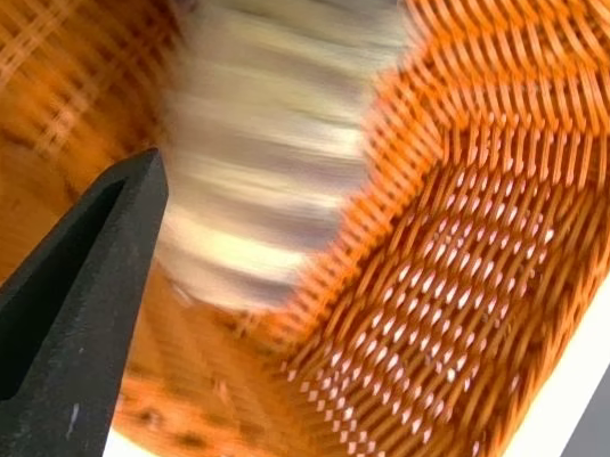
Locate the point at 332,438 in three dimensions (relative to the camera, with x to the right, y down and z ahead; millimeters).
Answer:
(10, 71, 252)

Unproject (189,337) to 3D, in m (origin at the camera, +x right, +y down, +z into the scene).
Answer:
(-0.033, 0.032, 0.222)

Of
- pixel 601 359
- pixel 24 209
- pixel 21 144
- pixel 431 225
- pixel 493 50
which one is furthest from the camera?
pixel 601 359

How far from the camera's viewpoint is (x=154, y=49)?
229 millimetres

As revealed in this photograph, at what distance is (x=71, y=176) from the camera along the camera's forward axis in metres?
0.223

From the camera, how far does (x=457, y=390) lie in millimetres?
256

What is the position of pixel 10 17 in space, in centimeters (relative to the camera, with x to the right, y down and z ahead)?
(-7.9, -5.7, 20.4)

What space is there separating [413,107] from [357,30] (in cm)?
10.1

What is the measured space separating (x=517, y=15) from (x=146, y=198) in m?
0.177

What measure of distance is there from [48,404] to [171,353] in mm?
115

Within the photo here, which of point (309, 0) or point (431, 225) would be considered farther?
point (431, 225)

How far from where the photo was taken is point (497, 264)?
10.78 inches

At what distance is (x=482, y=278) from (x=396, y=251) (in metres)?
0.038

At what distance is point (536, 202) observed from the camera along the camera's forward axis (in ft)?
0.911

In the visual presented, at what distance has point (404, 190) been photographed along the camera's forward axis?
0.301 m

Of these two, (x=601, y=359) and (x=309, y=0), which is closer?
(x=309, y=0)

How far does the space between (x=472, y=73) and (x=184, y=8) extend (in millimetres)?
115

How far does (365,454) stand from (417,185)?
4.39 inches

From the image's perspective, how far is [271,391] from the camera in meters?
0.256

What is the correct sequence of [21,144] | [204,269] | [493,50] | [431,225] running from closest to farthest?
[21,144]
[204,269]
[493,50]
[431,225]

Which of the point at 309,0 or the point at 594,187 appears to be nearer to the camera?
the point at 309,0

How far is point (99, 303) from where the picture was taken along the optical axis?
92 millimetres

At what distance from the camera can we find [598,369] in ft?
1.479
